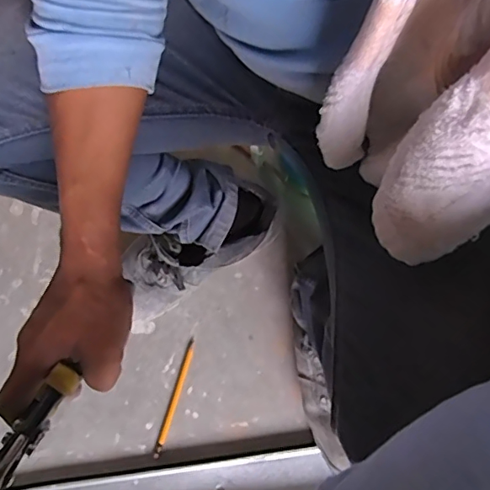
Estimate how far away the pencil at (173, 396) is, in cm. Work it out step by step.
Edges: (193, 338), (155, 457)
Actual size across the line of sight: about 17.5 cm
Apparent size = sqrt((193 - 155)^2 + (457 - 338)^2) = 125 px
Focal length: about 500 px
Depth = focal length * actual size / apparent size = 500 * 17.5 / 125 = 70.0 cm
